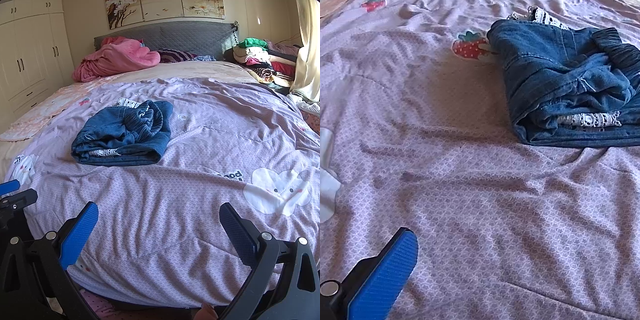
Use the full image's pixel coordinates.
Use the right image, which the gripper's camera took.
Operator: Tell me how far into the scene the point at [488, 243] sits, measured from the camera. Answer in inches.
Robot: 7.3 in
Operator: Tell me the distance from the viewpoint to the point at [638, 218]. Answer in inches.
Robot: 7.5 in
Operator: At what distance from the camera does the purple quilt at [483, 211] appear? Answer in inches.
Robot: 7.7 in
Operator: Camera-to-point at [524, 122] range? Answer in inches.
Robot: 8.6 in
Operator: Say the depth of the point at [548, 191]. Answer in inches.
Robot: 8.0 in
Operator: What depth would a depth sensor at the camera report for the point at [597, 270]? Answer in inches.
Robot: 6.7 in
